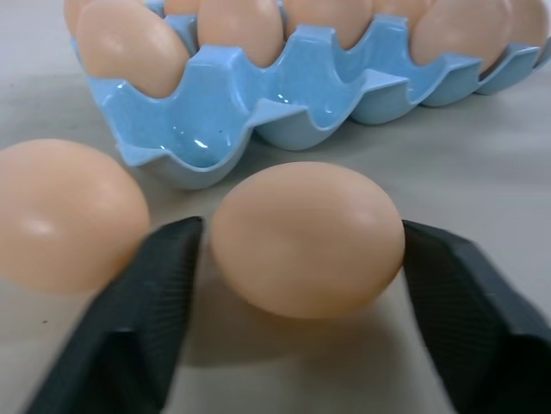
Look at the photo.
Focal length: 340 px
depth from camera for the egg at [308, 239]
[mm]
80 millimetres
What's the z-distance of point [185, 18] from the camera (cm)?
16.3 centimetres
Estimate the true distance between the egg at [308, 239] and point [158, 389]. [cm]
4.4 centimetres
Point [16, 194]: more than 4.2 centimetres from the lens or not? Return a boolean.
true
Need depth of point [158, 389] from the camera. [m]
0.067 metres
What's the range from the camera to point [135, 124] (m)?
0.128 metres
